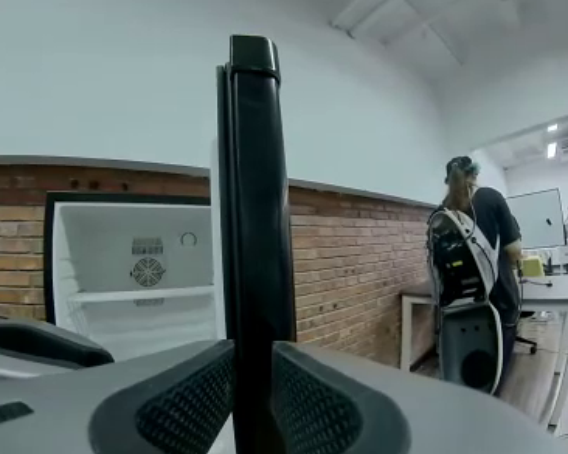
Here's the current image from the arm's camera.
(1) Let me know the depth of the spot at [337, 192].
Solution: 1391 millimeters.
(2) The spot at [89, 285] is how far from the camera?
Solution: 485 millimeters.
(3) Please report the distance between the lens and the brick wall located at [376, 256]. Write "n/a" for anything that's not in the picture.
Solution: 1520 millimeters.
